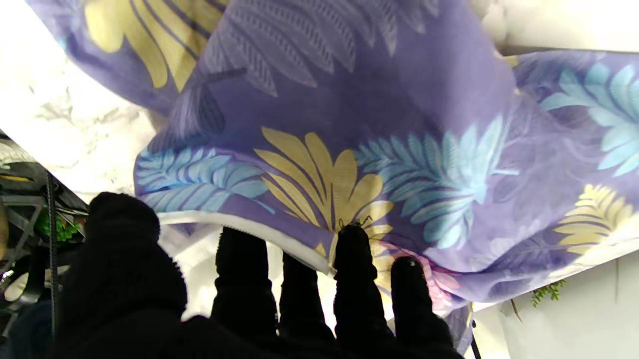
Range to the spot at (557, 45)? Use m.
0.124
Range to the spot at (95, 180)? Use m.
0.202
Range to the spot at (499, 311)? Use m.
0.818
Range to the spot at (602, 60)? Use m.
0.121
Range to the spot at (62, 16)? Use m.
0.111
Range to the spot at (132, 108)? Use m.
0.151
